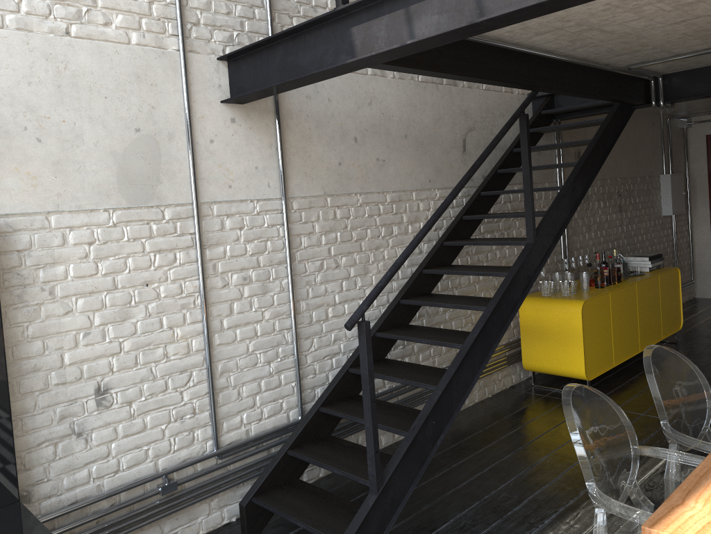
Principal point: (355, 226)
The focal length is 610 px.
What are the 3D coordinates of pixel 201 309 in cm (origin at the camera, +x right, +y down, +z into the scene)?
(-81, 43, 322)

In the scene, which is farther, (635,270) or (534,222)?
(635,270)

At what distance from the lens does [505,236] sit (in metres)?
5.24

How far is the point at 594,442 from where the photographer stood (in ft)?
6.95

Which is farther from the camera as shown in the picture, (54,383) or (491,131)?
(491,131)

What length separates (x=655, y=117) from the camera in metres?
7.64

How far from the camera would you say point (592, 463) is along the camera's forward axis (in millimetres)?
2052

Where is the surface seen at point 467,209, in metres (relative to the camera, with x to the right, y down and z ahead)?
(0.82, -0.13, 4.49)

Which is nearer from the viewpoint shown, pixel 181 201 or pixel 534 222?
pixel 181 201

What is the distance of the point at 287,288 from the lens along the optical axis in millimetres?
3612

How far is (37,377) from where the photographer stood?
2.66m

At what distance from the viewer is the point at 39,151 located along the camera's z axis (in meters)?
2.68

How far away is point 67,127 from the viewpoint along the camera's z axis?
277cm

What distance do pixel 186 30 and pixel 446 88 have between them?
2.19 metres

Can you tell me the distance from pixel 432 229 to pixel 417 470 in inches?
77.8

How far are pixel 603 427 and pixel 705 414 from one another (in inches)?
30.7

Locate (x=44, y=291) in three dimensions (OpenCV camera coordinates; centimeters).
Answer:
(-136, 28, 269)

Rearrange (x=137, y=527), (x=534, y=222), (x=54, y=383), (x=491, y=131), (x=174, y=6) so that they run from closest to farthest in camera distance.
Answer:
(x=54, y=383) → (x=137, y=527) → (x=174, y=6) → (x=534, y=222) → (x=491, y=131)

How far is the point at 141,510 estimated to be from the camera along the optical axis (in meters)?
2.93

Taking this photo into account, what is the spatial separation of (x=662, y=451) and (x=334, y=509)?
59.5 inches

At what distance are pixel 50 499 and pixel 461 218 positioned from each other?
301 centimetres

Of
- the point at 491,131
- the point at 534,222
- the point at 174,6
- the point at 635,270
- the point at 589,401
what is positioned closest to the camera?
the point at 589,401

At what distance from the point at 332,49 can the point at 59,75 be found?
1.23m
